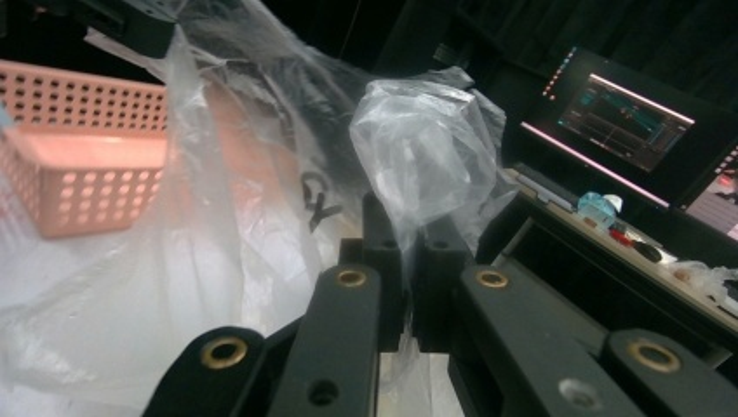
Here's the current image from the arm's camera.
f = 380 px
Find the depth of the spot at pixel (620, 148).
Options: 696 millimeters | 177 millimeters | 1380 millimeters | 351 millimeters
1380 millimeters
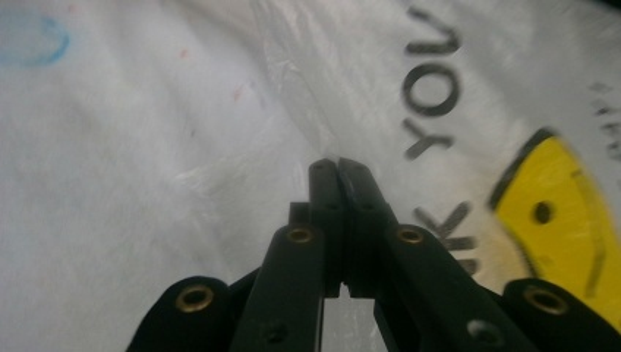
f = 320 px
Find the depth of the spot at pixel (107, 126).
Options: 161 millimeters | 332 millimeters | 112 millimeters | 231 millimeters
161 millimeters
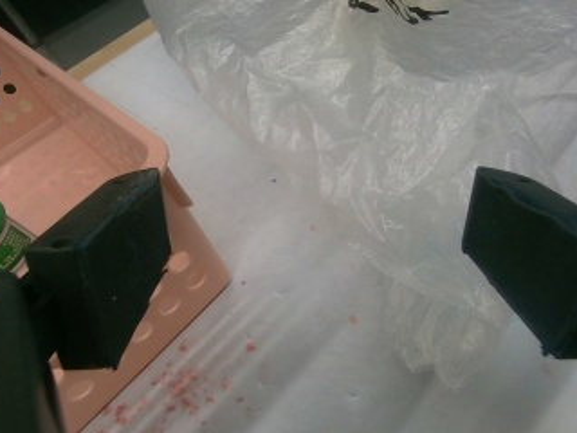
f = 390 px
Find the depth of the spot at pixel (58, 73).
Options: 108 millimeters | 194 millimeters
194 millimeters
